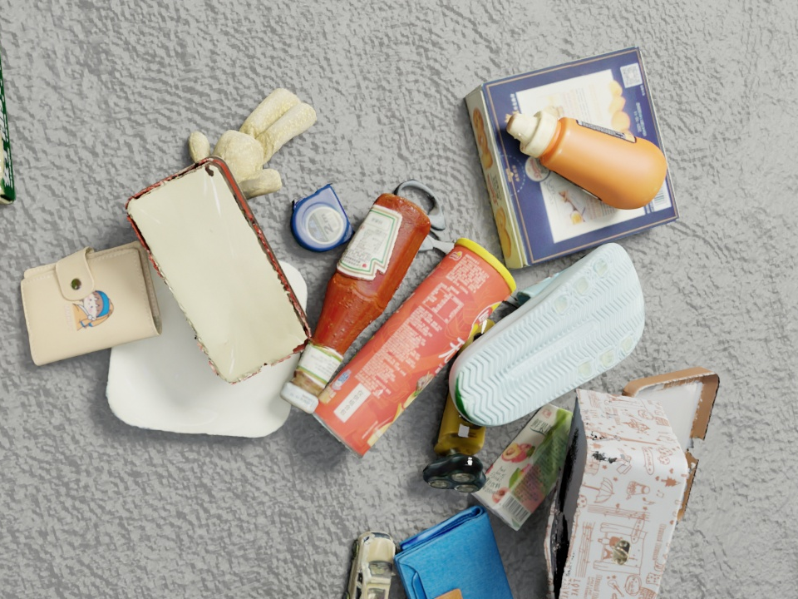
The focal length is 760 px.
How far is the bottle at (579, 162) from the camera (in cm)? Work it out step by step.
Edges: (506, 129), (664, 182)
Actual size: about 15.4 cm
Apparent size = sqrt((664 - 506)^2 + (182 - 129)^2) = 167 px
Depth = focal length * actual size / apparent size = 760 * 15.4 / 167 = 70.1 cm
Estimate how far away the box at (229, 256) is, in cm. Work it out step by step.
Edges: (170, 175), (271, 365)
Actual size: about 17.1 cm
Apparent size = sqrt((271 - 170)^2 + (365 - 175)^2) = 215 px
Depth = focal length * actual size / apparent size = 760 * 17.1 / 215 = 60.4 cm
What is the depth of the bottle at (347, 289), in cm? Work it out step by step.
Edges: (411, 201), (290, 403)
Actual size: about 20.9 cm
Apparent size = sqrt((411 - 290)^2 + (403 - 201)^2) = 235 px
Depth = focal length * actual size / apparent size = 760 * 20.9 / 235 = 67.6 cm
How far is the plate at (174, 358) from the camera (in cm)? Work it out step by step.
Edges: (118, 345), (276, 430)
Actual size: about 15.9 cm
Apparent size = sqrt((276 - 118)^2 + (430 - 345)^2) = 179 px
Depth = focal length * actual size / apparent size = 760 * 15.9 / 179 = 67.5 cm
